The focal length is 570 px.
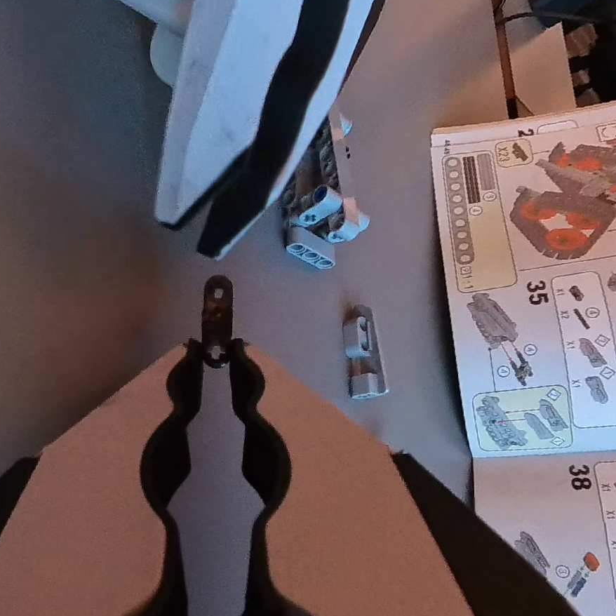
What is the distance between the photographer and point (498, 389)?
0.871ft

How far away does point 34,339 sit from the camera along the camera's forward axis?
0.13 meters

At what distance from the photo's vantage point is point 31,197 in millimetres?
141

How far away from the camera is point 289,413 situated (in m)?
0.10

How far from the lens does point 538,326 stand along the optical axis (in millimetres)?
269

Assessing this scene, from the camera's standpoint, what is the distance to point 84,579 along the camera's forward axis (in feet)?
0.21

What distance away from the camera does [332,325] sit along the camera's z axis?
0.737 feet

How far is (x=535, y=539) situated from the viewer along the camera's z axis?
0.25 meters
